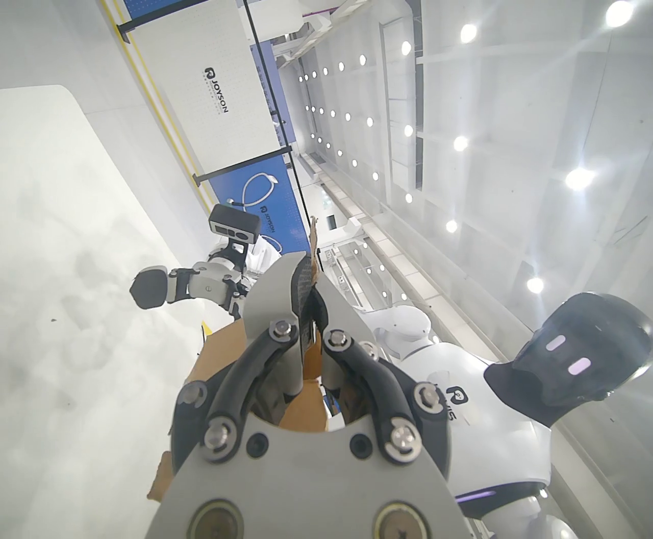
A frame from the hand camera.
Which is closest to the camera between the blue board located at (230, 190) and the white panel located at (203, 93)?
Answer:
The white panel is the nearer one.
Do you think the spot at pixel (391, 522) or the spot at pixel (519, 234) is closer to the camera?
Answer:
Pretty sure it's the spot at pixel (391, 522).
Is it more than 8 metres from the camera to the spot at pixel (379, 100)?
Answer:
no
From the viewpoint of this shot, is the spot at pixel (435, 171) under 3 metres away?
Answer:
no
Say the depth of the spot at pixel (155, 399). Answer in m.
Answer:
The spot at pixel (155, 399) sits about 0.4 metres away.
